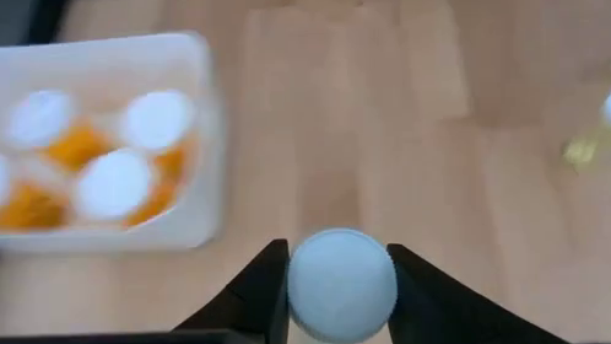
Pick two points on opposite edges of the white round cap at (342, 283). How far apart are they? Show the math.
Actual size ≈ 2.7 cm
Opposite edges: (342, 229), (342, 343)
Size in pixels = 343 - 229 = 114 px
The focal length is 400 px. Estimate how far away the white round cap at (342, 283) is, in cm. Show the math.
Depth = focal length × actual size / size in pixels = 400 × 2.7 / 114 = 9.5 cm
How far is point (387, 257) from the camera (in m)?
0.093
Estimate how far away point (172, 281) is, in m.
0.285
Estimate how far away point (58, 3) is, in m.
0.400
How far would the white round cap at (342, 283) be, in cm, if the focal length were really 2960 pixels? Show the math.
Depth = focal length × actual size / size in pixels = 2960 × 2.7 / 114 = 70.1 cm
